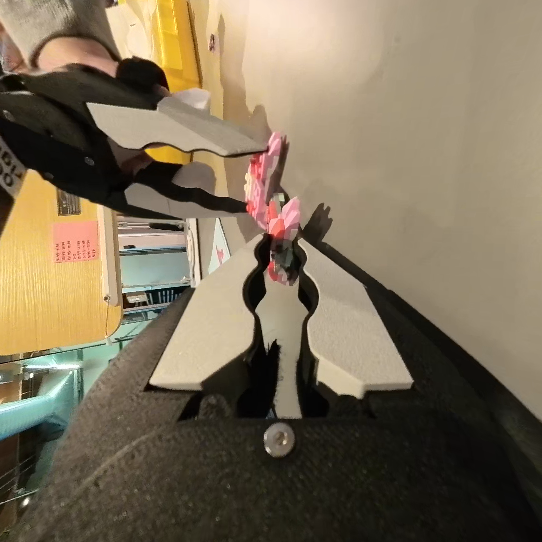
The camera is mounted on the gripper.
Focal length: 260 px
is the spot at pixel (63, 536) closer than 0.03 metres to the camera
no
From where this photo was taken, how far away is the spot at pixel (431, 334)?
I'd estimate 8.4 centimetres.
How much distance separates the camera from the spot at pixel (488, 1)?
Estimated at 6.2 centimetres.
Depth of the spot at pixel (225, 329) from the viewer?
That's 8.0 centimetres.
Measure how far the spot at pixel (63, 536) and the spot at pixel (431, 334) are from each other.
Looks like 9.8 centimetres.
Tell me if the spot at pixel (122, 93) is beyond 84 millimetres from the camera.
yes
